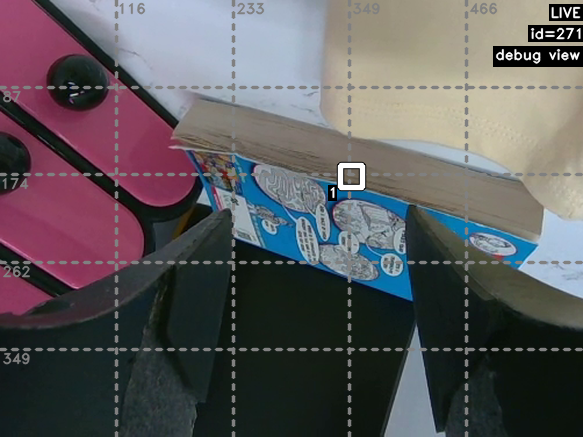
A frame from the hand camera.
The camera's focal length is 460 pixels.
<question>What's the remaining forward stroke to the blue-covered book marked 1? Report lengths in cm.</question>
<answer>~6.0 centimetres</answer>
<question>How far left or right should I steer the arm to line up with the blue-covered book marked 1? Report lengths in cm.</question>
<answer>right: 1.6 centimetres</answer>
